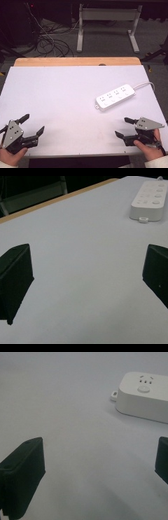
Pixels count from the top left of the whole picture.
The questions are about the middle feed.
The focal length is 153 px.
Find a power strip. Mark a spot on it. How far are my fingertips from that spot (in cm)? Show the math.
Where the fingertips would meet: at (90, 262), depth ≈ 11.2 cm
Power strip: at (150, 200), depth ≈ 35.7 cm
Ahead = object depth − fingertip depth = 35.7 − 11.2 = 24.5 cm
Right of the fingertips ≈ 16.3 cm
Down from the fingertips ≈ -14.4 cm
Distance = √(ahead² + right² + down²) = √(24.5² + 16.3² + (-14.4)²) = 32.8 cm
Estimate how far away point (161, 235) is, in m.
0.297
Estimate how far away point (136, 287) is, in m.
0.212
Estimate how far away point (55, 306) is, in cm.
20.6
